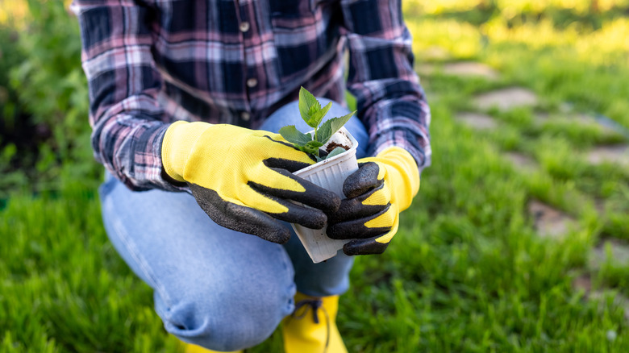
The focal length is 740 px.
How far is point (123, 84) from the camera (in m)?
0.937
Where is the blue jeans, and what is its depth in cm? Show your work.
Location: (218, 259)
Edge pixels: (111, 242), (348, 276)
Apparent size = √((348 − 111)² + (276 − 242)²) = 239 px
Physical size ≈ 30.2 cm
Distance from the camera = focal length × physical size ÷ apparent size = 740 × 30.2 ÷ 239 = 93.5 cm
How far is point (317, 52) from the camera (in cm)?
102.5
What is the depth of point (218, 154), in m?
0.800
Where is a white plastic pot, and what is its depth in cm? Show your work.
Location: (330, 182)
Edge pixels: (314, 261), (343, 127)
Apparent size = √((343 − 314)² + (261 − 127)²) = 137 px
Physical size ≈ 15.2 cm
Distance from the camera = focal length × physical size ÷ apparent size = 740 × 15.2 ÷ 137 = 82.1 cm
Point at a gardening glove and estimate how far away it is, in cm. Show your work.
Location: (245, 177)
Edge pixels: (164, 139), (326, 218)
Apparent size = √((326 − 164)² + (218 − 139)²) = 180 px
Physical size ≈ 19.4 cm
Distance from the camera = focal length × physical size ÷ apparent size = 740 × 19.4 ÷ 180 = 79.8 cm
